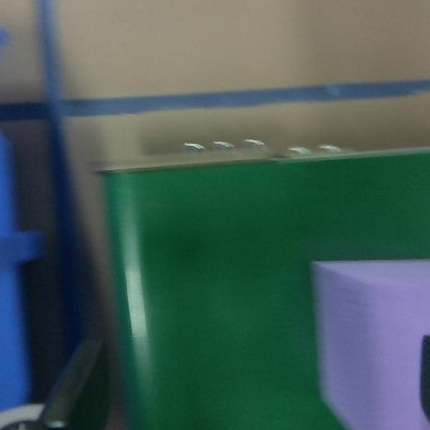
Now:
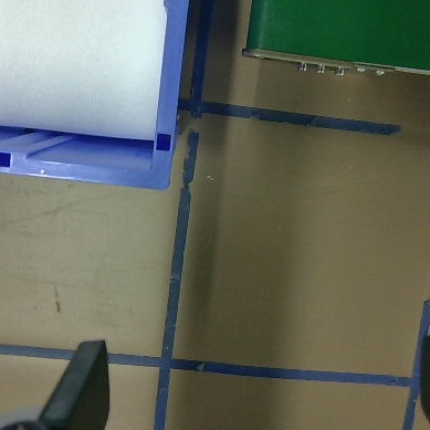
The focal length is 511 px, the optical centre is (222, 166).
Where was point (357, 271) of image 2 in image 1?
out of view
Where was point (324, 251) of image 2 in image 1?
out of view
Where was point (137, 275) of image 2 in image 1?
out of view
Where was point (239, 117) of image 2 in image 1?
out of view
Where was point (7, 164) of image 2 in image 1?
out of view
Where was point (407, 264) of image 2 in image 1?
out of view
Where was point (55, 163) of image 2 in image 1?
out of view
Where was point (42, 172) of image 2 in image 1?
out of view
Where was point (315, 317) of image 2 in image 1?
out of view
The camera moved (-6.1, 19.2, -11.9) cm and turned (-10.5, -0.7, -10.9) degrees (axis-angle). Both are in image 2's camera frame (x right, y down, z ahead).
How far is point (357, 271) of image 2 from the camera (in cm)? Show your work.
In image 1: out of view, so can't triangulate
Depth by eye ≈ 47.4 cm
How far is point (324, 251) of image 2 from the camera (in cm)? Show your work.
In image 1: out of view, so can't triangulate
Depth by eye ≈ 47.0 cm
